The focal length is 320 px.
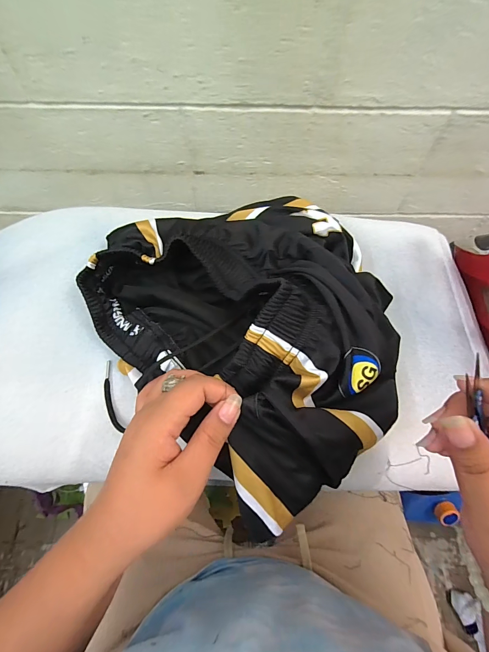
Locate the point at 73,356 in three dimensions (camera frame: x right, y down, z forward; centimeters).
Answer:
(-17.7, 3.2, 32.9)

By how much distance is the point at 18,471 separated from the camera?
0.308 m

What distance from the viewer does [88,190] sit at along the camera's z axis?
600mm

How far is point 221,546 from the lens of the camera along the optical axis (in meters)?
0.431

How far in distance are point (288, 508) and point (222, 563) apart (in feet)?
0.700

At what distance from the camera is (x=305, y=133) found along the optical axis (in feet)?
1.662

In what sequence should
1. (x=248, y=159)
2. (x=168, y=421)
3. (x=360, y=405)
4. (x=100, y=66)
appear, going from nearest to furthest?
(x=168, y=421) < (x=360, y=405) < (x=100, y=66) < (x=248, y=159)

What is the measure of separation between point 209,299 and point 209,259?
4.0 centimetres

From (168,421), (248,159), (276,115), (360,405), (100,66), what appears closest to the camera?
(168,421)

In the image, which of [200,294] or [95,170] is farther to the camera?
[95,170]

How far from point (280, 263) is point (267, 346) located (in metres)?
0.115

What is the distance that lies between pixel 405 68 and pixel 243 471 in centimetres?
54.2

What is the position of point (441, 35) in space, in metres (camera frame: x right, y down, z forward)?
(0.247, -0.364, 0.398)

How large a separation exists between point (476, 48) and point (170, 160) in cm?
45.2

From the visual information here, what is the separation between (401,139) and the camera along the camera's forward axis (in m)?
0.514

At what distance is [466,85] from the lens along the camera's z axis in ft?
1.460

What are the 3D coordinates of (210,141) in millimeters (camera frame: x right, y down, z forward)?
(-56, -300, 515)

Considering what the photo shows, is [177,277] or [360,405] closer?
[360,405]

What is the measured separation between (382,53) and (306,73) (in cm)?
9.8

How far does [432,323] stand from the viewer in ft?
1.196

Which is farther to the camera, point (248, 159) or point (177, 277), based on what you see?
point (248, 159)

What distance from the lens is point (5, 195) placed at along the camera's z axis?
60.8cm

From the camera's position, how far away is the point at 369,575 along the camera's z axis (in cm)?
40.4
